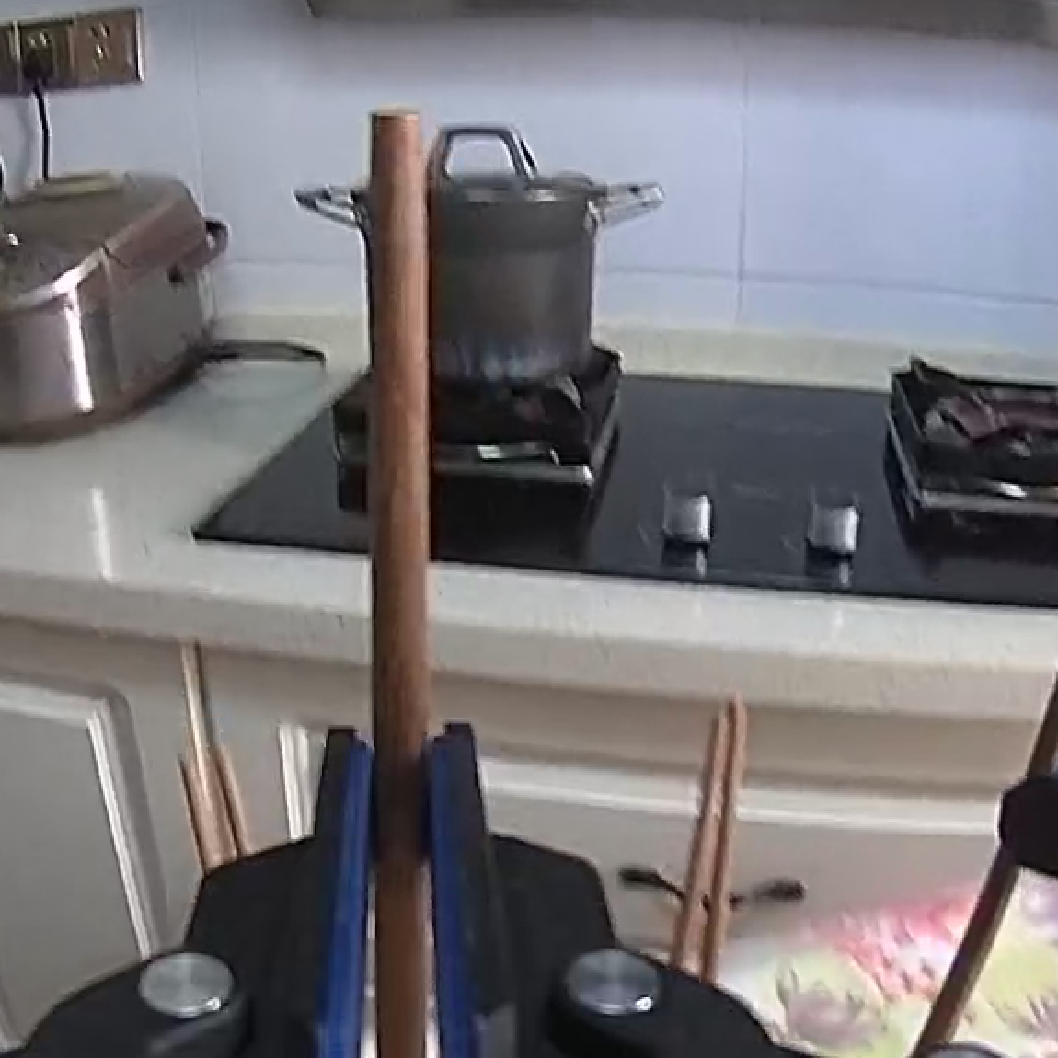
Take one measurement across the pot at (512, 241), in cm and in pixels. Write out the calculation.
Real size ≈ 16.1 cm
Edge pixels: (545, 173), (545, 379)
Size in pixels = 379 − 173 = 206 px
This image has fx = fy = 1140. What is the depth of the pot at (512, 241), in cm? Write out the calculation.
Depth = focal length × real size ÷ size in pixels = 1140 × 16.1 ÷ 206 = 89.1 cm
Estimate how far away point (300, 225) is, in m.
1.251
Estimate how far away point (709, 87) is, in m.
1.077
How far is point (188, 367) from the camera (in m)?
1.151
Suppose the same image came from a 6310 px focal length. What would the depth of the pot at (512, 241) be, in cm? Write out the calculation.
Depth = focal length × real size ÷ size in pixels = 6310 × 16.1 ÷ 206 = 493.2 cm
